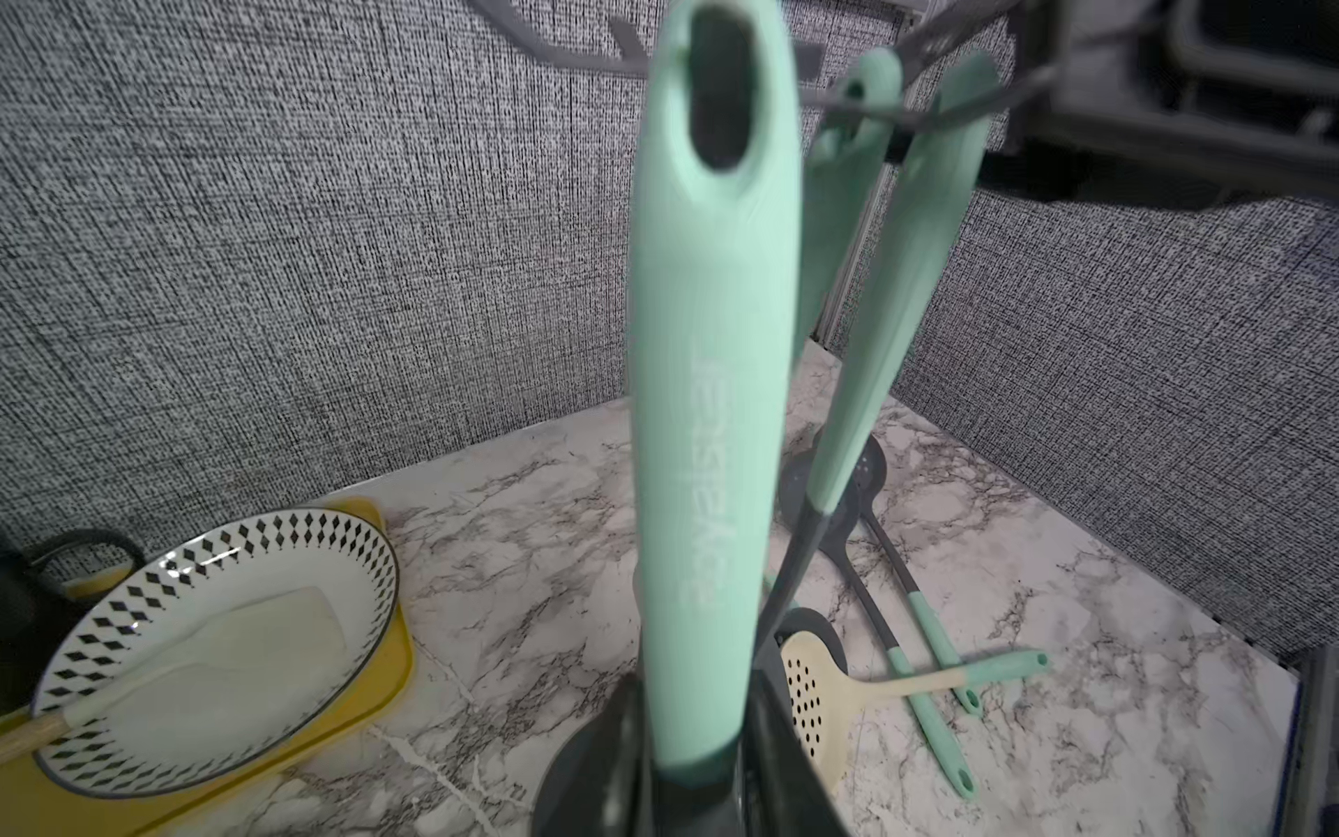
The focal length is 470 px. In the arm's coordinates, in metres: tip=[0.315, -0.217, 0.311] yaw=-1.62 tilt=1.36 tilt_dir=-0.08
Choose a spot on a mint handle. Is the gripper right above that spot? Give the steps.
Mint handle: at (710, 434)
Going straight down, the gripper lands at: (685, 691)
Gap right in the image ~ -0.007 m (as if seen from straight overhead; perspective puts the point's pixel right of the landing spot)
Gap up in the image ~ -0.003 m
Image right, in the arm's axes = (cos(yaw), sin(yaw)) = (cos(-1.62), sin(-1.62)) = (-0.049, -0.999)
Image up, in the arm's axes = (-sin(yaw), cos(yaw)) = (0.999, -0.049)
Move = gap right * image right + gap up * image up = -0.007 * (-0.049, -0.999) + (-0.003) * (0.999, -0.049) = (-0.003, 0.007) m
New position = tip + move = (0.315, -0.217) + (-0.003, 0.007) = (0.312, -0.210) m
Length of the move = sqrt((-0.003)**2 + 0.007**2) = 0.008 m
Lined up (within 0.02 m)? 0.008 < 0.02, so yes
